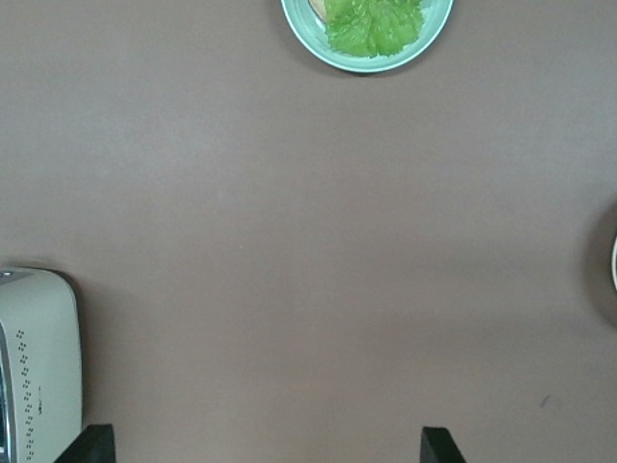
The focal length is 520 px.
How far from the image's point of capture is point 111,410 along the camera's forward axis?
2.178 ft

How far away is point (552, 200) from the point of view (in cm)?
64.4

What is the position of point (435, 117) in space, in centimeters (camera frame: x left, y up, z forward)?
(-15.3, 13.7, 63.5)

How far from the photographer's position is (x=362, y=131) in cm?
63.6

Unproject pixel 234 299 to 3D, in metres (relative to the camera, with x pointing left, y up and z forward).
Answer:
(0.093, -0.086, 0.652)

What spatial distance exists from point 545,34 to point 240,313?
49.9 centimetres

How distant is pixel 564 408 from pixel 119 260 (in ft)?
1.983

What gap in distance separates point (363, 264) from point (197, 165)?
238 millimetres

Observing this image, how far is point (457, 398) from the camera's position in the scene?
0.664m

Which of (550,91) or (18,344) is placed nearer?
(18,344)

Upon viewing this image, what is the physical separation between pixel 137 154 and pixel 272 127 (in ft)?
0.554

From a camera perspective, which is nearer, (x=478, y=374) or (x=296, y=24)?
(x=296, y=24)

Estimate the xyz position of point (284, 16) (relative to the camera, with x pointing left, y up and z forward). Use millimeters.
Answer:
(29, 252, 625)

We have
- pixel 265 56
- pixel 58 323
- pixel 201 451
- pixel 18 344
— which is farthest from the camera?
pixel 201 451

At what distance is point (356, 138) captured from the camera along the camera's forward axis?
0.636 metres

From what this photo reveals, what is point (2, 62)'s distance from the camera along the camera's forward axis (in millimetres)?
627

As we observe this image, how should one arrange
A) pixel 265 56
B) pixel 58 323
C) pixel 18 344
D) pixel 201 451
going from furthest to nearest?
pixel 201 451 → pixel 265 56 → pixel 58 323 → pixel 18 344

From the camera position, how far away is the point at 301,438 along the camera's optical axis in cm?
66.8

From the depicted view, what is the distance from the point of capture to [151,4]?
623 mm

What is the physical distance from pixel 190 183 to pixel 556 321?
49.2 centimetres

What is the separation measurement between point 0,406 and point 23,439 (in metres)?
0.051

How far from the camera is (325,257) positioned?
64.7cm
